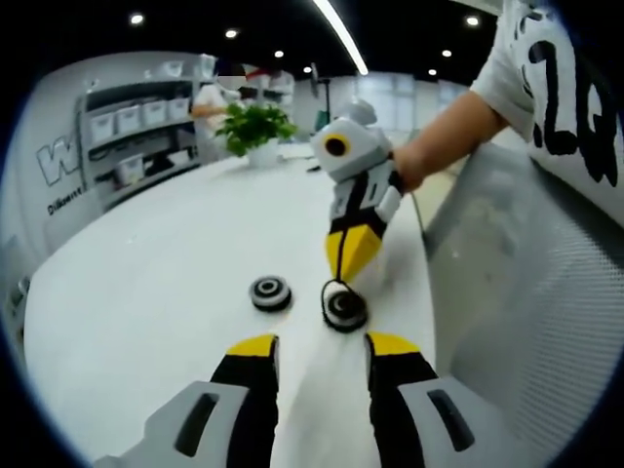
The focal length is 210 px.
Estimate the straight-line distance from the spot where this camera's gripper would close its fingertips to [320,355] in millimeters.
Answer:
57

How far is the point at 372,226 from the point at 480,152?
232 millimetres

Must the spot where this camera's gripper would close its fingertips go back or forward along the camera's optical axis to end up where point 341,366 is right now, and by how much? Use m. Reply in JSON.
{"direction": "forward", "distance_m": 0.031}

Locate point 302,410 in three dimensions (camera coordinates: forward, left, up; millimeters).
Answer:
(112, 11, -125)

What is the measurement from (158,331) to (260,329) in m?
0.123

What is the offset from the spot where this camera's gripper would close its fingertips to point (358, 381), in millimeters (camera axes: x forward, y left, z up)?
(17, -29, -53)

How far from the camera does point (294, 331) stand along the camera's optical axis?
0.178 m

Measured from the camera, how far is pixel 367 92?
3.812 meters

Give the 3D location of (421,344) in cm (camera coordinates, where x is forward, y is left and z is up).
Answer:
(15.5, -9.5, -9.6)

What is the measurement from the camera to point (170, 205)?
520mm

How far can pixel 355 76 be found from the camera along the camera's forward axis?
369.9 centimetres

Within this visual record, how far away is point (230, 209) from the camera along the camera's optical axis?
0.446 m

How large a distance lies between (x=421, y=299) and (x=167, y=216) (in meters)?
0.573

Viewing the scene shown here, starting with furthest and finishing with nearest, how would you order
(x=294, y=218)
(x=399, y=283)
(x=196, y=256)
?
(x=294, y=218) → (x=196, y=256) → (x=399, y=283)

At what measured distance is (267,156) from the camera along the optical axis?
32.40 inches

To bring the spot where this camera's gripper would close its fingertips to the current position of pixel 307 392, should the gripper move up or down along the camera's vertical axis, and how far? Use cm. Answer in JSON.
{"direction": "down", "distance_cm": 5.8}

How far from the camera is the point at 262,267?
26.2 cm

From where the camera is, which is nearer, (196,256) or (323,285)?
(323,285)

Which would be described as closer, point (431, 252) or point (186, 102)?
point (431, 252)

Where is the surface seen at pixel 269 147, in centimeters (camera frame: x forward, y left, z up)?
(81.0, 20.6, 39.4)

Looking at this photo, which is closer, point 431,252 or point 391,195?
point 391,195

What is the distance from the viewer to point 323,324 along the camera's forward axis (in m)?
0.186

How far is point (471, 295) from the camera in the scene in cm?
19.7

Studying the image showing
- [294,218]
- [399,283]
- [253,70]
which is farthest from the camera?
[253,70]

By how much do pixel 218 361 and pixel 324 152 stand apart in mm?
234

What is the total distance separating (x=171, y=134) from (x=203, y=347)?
2.947 metres

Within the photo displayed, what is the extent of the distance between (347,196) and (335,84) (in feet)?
16.722
